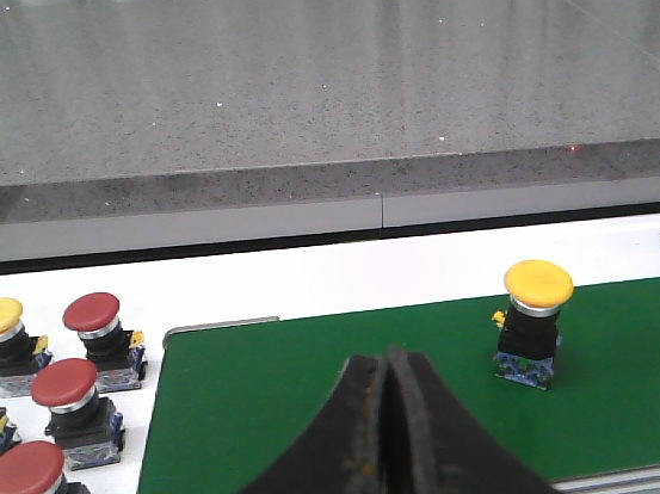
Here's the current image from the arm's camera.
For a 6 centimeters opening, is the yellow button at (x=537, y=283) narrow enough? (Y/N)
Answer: Y.
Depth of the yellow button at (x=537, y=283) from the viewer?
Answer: The depth is 33.6 centimeters.
